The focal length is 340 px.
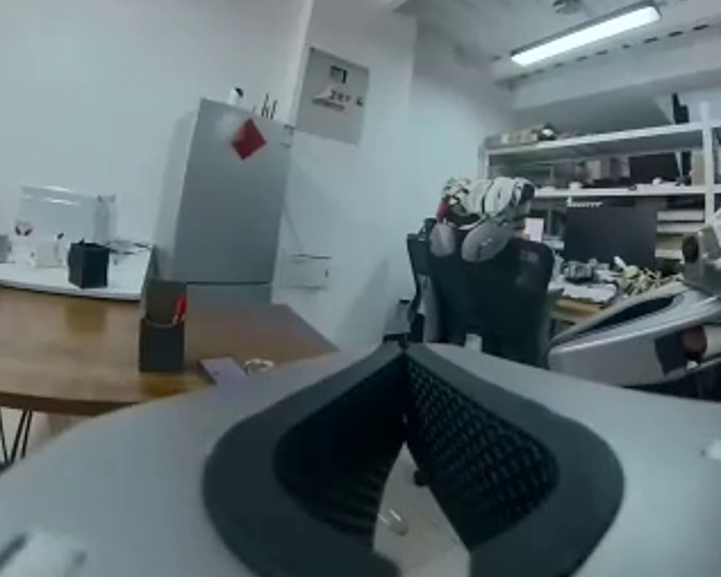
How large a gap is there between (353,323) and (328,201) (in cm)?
91.2

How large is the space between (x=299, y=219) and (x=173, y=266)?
0.899 meters

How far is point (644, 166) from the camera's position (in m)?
2.770

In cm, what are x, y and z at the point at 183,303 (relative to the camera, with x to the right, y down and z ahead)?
(-35.2, 4.2, 67.9)

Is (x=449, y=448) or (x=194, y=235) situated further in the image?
(x=194, y=235)

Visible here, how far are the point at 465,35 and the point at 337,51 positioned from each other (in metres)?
1.549

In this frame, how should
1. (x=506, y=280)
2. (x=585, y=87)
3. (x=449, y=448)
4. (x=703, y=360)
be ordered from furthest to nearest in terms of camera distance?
(x=585, y=87)
(x=506, y=280)
(x=703, y=360)
(x=449, y=448)

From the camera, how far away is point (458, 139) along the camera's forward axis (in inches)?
116.87

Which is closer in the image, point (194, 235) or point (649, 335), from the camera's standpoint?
point (649, 335)

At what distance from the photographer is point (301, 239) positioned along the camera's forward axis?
222.6 cm

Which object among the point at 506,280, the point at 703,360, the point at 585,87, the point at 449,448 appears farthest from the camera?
the point at 585,87

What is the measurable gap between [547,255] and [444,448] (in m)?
1.165

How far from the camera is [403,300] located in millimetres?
2885

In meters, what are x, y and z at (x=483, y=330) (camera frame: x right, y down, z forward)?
(0.461, 0.175, 1.295)

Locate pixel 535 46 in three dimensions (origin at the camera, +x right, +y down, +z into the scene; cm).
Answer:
(132.6, -177.4, 193.3)

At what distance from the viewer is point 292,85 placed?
197.2 centimetres

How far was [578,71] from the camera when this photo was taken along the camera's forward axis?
8.586 ft

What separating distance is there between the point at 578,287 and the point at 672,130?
1374mm

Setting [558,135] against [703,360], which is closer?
[703,360]

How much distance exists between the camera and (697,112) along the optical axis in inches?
133.40

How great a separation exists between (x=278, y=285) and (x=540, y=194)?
2191 mm

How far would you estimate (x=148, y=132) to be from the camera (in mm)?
1767

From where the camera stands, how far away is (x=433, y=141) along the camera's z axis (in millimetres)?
2817
